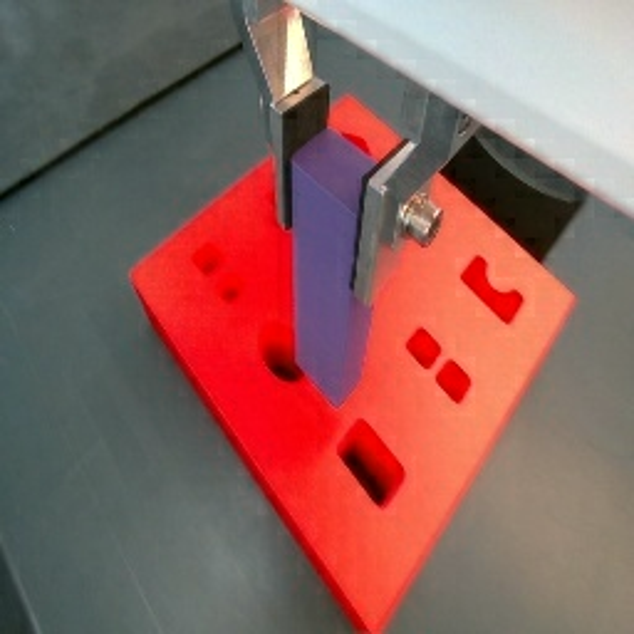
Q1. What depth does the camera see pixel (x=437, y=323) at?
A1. 26.5 cm, roughly.

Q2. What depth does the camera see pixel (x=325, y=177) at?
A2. 12.8 cm, roughly.

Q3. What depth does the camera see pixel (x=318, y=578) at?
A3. 24.6 cm, roughly.

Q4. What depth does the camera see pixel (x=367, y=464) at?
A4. 25.8 cm, roughly.

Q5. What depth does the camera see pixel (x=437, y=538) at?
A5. 25.8 cm, roughly.

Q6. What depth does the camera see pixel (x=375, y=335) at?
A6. 25.9 cm, roughly.

